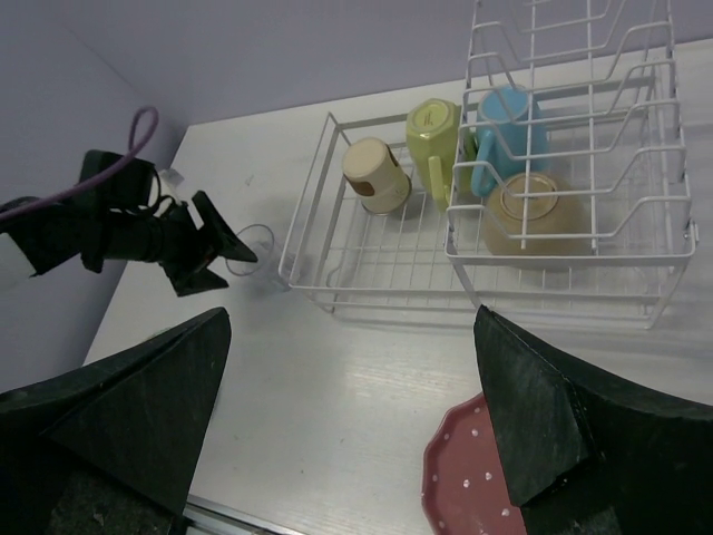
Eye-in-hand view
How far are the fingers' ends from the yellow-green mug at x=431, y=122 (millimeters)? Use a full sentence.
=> The straight-line distance between the gripper tips and the yellow-green mug at x=431, y=122 is 405 millimeters.
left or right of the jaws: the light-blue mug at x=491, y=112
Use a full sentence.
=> With respect to the fingers, the light-blue mug at x=491, y=112 is located on the right.
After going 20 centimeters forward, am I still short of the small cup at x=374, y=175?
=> yes
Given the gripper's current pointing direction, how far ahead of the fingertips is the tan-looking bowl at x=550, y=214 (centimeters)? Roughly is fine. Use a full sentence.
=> The axial distance from the jaws to the tan-looking bowl at x=550, y=214 is 25 centimeters.
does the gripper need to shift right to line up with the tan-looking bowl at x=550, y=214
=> yes
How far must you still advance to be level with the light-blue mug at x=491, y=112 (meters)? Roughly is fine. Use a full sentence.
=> Ignoring sideways offset, the light-blue mug at x=491, y=112 is ahead of the fingertips along the gripper's axis by 0.36 meters.
